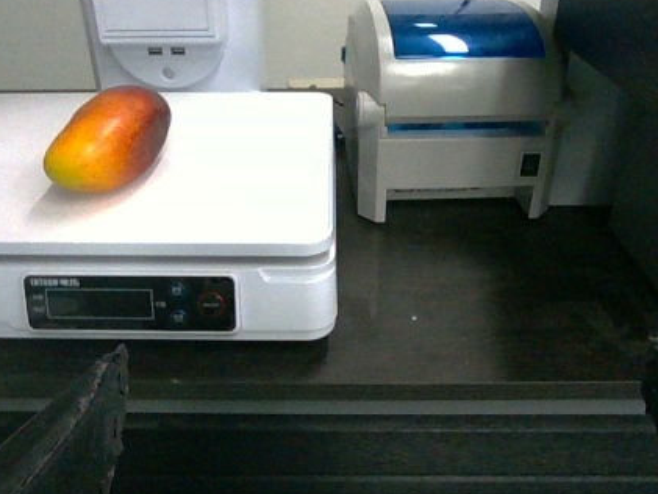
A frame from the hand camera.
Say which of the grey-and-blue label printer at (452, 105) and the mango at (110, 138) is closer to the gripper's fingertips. the mango
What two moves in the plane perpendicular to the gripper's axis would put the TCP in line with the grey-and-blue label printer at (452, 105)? right: 3.6 inches / down: 4.0 inches
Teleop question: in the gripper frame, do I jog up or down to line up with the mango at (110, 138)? down
